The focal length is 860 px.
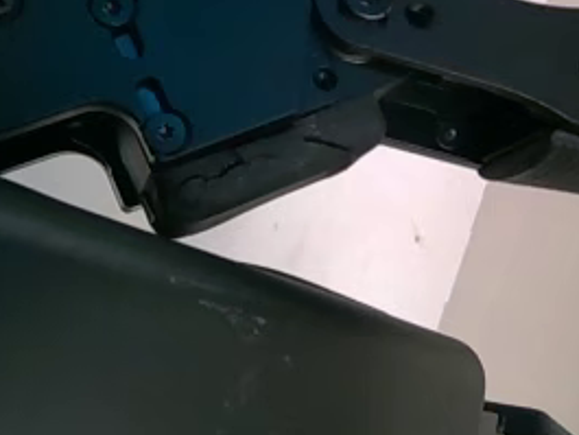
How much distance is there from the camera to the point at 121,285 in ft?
0.224

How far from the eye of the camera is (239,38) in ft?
0.273

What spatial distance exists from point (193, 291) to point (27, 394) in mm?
15

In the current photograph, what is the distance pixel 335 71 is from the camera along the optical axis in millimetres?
87

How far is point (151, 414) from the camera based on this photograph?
0.229 ft

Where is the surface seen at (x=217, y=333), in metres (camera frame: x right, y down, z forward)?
(-0.006, 0.009, 0.074)

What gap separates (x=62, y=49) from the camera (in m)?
0.078

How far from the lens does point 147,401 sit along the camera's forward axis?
0.228 feet

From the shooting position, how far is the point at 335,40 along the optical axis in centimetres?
8.5

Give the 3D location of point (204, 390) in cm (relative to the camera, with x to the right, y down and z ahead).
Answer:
(-0.7, 1.4, 7.3)

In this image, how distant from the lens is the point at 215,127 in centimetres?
8.2

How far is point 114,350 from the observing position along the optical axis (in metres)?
0.068

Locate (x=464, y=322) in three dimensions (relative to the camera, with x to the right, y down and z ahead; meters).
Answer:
(0.125, 0.075, 0.614)
